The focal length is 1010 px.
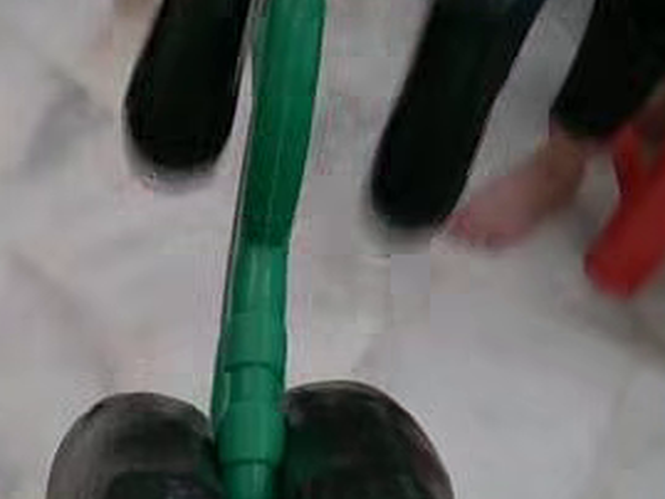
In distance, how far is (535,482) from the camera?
1090mm

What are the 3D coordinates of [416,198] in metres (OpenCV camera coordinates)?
(0.012, -0.007, 0.149)

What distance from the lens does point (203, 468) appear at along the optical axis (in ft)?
0.245

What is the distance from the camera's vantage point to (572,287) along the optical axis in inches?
51.99

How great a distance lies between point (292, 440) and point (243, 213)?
0.105 ft

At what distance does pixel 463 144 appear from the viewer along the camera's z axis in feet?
0.486

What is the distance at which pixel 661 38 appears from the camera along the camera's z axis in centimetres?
119.4

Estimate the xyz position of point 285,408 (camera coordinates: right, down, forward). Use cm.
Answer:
(-0.4, 1.4, 9.0)

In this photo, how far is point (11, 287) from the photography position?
43.03 inches

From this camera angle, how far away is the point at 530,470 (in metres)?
1.101

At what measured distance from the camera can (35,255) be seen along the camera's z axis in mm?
1137

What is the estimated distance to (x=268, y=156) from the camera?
0.107m

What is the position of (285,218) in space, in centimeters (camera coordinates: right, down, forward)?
(-0.5, -0.3, 10.5)
